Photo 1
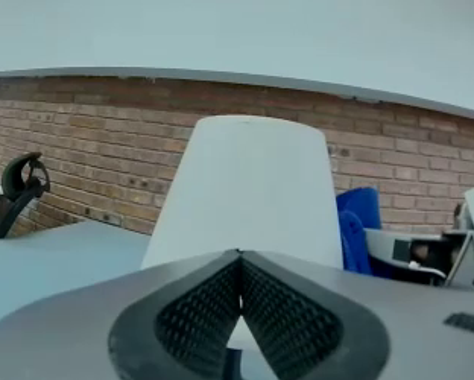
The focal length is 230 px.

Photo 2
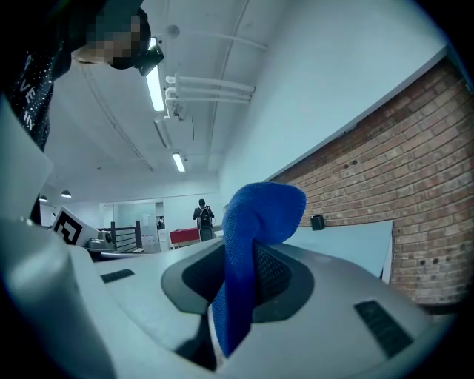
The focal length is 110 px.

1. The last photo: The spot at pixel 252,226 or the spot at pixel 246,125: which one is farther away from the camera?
the spot at pixel 246,125
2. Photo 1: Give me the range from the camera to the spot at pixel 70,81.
0.989 metres
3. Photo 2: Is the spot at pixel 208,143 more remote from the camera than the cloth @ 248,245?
yes
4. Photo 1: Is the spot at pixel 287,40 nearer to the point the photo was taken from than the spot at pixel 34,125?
yes
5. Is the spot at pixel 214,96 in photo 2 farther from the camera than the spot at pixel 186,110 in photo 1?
yes
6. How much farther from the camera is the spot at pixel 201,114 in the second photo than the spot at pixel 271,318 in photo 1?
2.183 metres
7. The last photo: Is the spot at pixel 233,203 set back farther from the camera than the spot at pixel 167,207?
no
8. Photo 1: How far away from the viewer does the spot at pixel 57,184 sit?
1.023 metres
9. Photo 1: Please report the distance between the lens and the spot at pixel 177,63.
0.785 metres
